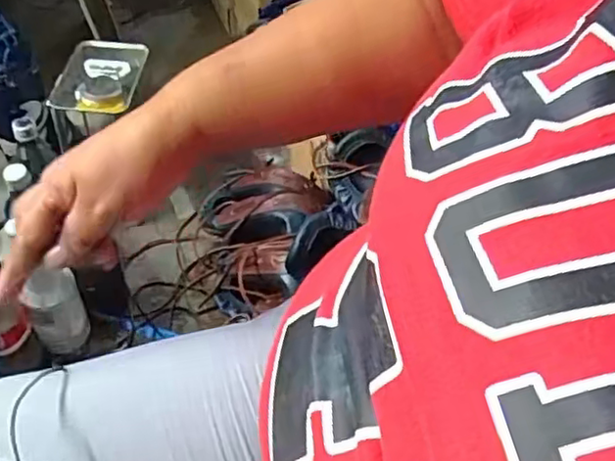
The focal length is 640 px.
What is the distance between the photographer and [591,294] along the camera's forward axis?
153mm

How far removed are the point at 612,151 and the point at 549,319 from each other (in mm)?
46

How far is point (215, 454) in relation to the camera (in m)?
0.332

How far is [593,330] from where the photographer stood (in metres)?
0.150

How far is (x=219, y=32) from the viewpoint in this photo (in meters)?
1.416

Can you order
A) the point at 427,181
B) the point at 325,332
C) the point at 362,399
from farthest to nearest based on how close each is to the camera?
the point at 325,332 > the point at 362,399 > the point at 427,181

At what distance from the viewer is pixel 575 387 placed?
146 mm

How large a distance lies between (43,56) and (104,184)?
1071 mm

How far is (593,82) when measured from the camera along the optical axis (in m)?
0.169

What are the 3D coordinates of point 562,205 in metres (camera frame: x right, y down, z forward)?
(0.063, -0.007, 0.163)

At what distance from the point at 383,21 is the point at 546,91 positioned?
0.643 ft

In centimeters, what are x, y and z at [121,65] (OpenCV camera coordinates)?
(-26.4, -23.4, 87.4)

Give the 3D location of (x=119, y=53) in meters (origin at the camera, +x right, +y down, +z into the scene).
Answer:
(-0.273, -0.257, 0.893)

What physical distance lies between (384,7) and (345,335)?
202 millimetres

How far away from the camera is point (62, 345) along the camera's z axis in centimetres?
79.0

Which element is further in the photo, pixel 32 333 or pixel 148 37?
pixel 148 37

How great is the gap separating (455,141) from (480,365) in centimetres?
6.8

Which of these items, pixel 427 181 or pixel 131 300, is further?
pixel 131 300

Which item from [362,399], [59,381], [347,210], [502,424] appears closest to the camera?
[502,424]

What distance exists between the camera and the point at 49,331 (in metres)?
0.777

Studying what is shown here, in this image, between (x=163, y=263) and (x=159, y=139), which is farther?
(x=163, y=263)

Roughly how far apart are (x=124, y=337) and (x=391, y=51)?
0.619 metres

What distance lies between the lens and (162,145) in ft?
1.180
